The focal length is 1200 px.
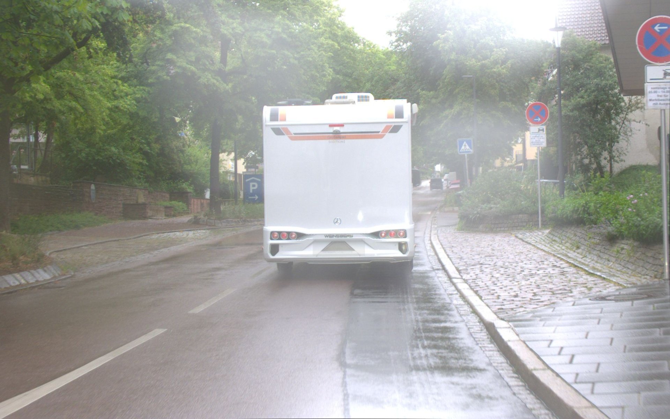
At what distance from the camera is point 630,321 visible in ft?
35.9

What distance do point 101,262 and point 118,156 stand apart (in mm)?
26133

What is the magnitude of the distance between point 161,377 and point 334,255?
840 cm

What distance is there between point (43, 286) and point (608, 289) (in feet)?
26.1

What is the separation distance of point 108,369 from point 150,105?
97.8 feet

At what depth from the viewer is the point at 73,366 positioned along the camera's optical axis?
957 centimetres

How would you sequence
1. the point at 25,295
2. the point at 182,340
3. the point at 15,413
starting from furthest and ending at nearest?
the point at 25,295 → the point at 182,340 → the point at 15,413

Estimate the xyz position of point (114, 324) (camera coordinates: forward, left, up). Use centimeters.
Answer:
(1221, 223, -121)

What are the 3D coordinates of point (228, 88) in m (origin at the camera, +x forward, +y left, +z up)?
(41.04, 3.58, 3.99)

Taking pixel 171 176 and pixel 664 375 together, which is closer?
pixel 664 375

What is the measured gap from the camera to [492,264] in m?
19.2

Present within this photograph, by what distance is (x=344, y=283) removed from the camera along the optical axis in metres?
16.7

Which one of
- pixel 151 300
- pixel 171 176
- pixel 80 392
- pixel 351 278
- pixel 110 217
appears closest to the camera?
pixel 80 392

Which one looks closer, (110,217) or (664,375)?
(664,375)

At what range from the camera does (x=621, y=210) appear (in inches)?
765

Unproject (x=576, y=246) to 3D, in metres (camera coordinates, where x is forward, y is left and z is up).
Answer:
(22.05, -4.50, -0.75)

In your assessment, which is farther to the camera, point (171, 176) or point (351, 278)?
point (171, 176)

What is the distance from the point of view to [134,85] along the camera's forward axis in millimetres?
36920

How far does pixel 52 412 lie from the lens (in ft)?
24.8

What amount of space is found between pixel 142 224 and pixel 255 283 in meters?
21.1

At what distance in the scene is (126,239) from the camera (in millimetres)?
30190

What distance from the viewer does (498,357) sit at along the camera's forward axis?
10082 mm

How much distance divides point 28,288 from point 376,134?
5.39 meters
